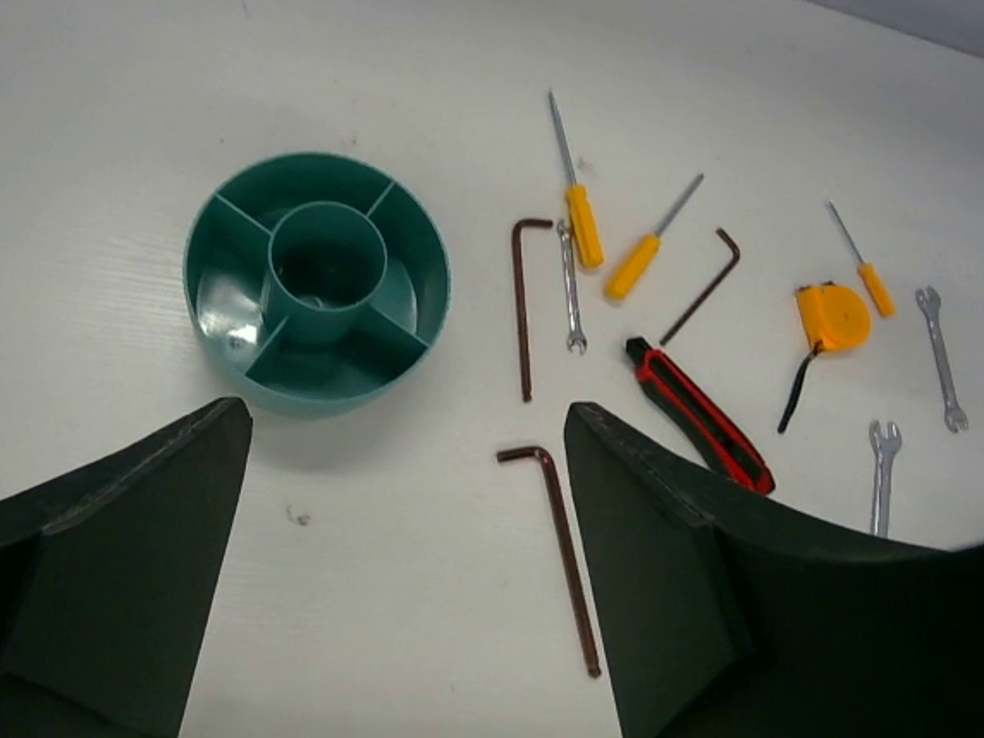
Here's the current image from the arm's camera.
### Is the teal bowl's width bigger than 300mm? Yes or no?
No

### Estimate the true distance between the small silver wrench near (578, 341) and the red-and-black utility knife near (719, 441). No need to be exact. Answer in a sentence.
The red-and-black utility knife near (719, 441) lies at a distance from the small silver wrench near (578, 341) of about 129mm.

